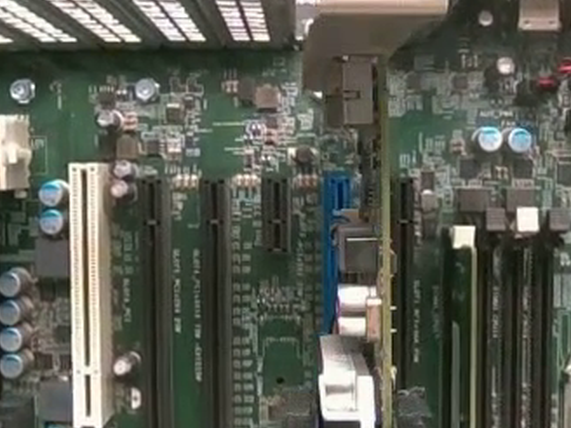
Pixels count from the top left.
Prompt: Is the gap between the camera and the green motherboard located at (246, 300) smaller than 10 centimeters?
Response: no

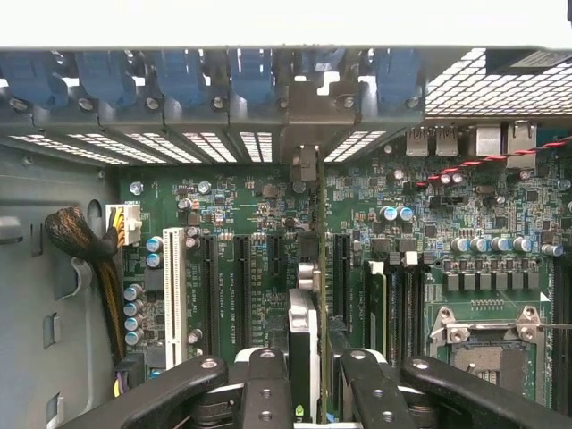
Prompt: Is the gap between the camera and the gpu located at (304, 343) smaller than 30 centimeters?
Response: yes

